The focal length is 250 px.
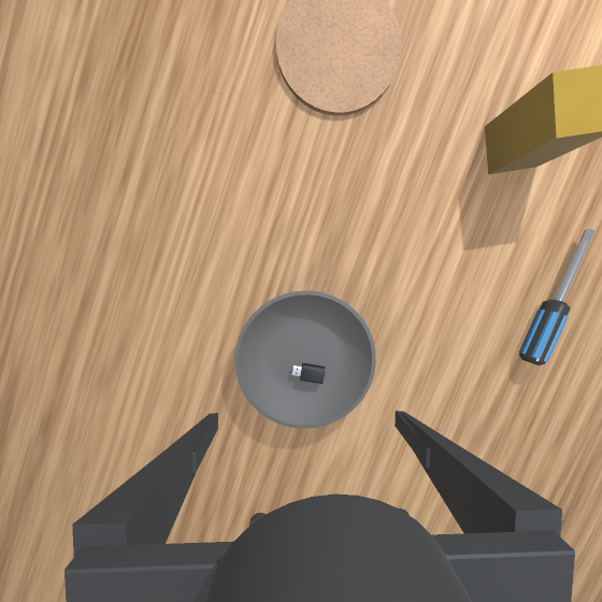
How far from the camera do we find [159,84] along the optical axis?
0.599 feet

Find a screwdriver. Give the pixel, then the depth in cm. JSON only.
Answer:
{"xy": [553, 313], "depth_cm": 19.2}

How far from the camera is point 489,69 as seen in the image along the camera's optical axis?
189 mm

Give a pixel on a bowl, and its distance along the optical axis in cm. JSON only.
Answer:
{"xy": [298, 343], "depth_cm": 20.0}

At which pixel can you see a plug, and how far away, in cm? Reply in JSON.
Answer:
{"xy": [310, 373], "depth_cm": 19.4}

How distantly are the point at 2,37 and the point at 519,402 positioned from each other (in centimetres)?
49.5

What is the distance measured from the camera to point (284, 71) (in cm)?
18.1

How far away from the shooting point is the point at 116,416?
20.5 centimetres

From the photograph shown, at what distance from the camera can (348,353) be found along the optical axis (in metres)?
0.200

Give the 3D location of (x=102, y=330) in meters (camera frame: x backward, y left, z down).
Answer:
(-0.198, 0.160, 0.024)

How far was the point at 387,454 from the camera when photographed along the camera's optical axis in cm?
21.5

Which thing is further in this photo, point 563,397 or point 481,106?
point 563,397

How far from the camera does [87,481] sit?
0.209 metres

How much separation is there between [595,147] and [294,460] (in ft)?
1.171

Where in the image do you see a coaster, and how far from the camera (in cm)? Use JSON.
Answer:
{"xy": [338, 53], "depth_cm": 18.1}

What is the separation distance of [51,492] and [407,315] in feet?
1.110

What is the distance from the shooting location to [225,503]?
21.5 centimetres

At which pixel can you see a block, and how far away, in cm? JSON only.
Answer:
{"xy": [547, 120], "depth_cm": 14.8}

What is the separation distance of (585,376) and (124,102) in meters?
0.438

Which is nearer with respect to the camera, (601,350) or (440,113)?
(440,113)

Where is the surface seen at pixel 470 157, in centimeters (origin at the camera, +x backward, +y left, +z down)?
(-19.4, -13.4, -11.4)
